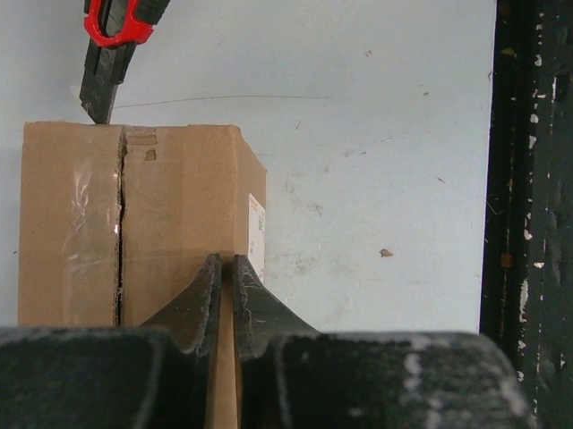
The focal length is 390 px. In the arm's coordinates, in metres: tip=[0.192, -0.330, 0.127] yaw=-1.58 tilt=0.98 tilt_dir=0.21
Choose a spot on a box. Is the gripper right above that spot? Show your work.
Box: at (144, 197)
Spot straight below the gripper: (282, 251)
Offset right in the picture ≈ -0.030 m
Offset up in the picture ≈ 0.025 m
Picture right, in the arm's axes = (cos(yaw), sin(yaw)) = (cos(-1.58), sin(-1.58)) = (-0.009, -1.000)
Picture up, in the arm's axes = (-sin(yaw), cos(yaw)) = (1.000, -0.009)
Move = offset right × picture right + offset up × picture up = -0.030 × (-0.009, -1.000) + 0.025 × (1.000, -0.009) = (0.025, 0.030) m
New position = tip + move = (0.192, -0.330) + (0.025, 0.030) = (0.217, -0.300) m
Length of the move = √(0.025² + 0.030²) = 0.039 m
Lined up (within 0.02 m)? 0.039 ≥ 0.02, so no
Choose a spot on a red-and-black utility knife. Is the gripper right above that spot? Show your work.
Red-and-black utility knife: at (120, 21)
Spot straight below the gripper: (282, 251)
Offset right in the picture ≈ -0.038 m
Offset up in the picture ≈ 0.095 m
Picture right, in the arm's axes = (cos(yaw), sin(yaw)) = (cos(-1.58), sin(-1.58)) = (-0.009, -1.000)
Picture up, in the arm's axes = (-sin(yaw), cos(yaw)) = (1.000, -0.009)
Move = offset right × picture right + offset up × picture up = -0.038 × (-0.009, -1.000) + 0.095 × (1.000, -0.009) = (0.095, 0.037) m
New position = tip + move = (0.192, -0.330) + (0.095, 0.037) = (0.287, -0.293) m
Length of the move = √(0.095² + 0.037²) = 0.102 m
Lined up (within 0.02 m)? 0.102 ≥ 0.02, so no
